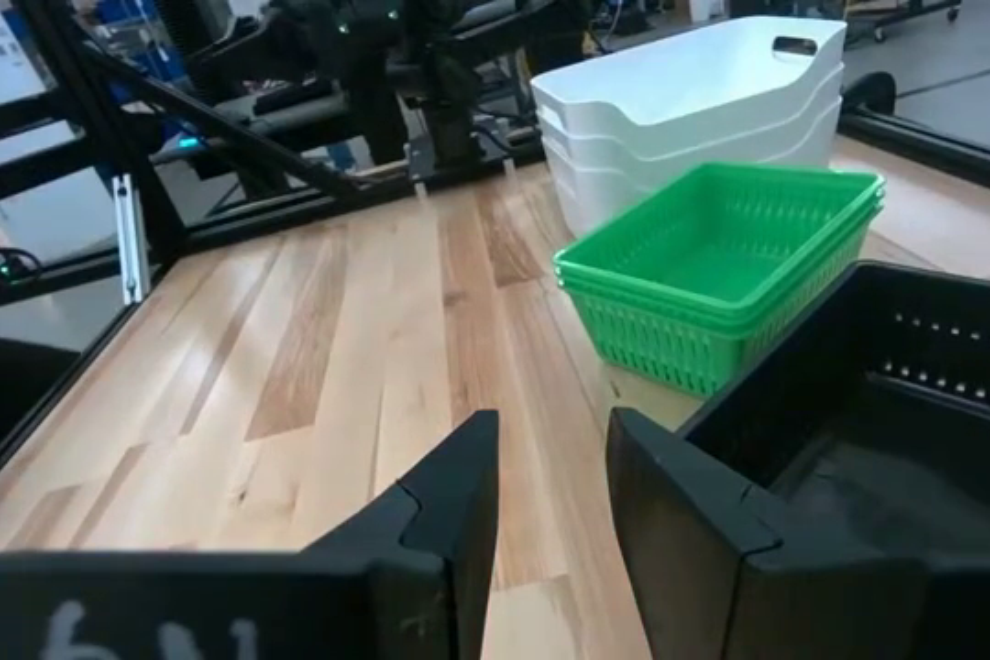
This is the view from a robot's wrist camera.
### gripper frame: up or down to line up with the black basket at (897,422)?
It's down in the gripper's frame.

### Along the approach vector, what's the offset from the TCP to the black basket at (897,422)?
The black basket at (897,422) is 140 mm ahead.

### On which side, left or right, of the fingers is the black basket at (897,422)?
I'm going with right.

